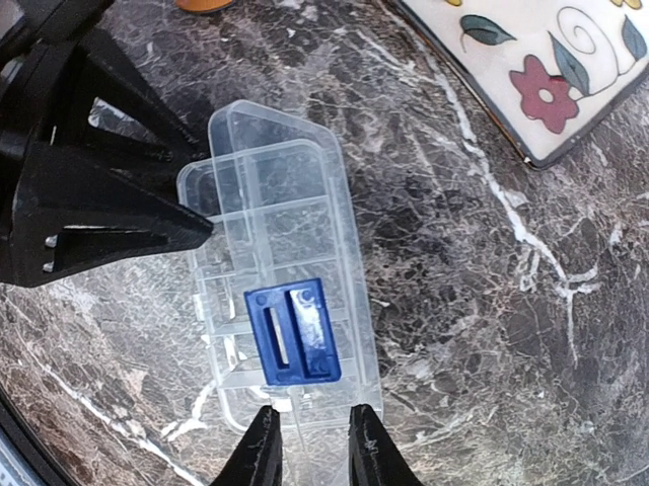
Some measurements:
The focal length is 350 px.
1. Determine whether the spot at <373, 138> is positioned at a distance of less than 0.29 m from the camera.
yes
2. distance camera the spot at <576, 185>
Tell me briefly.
Approximately 0.148 m.
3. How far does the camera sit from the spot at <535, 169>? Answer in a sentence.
Its depth is about 0.133 m.
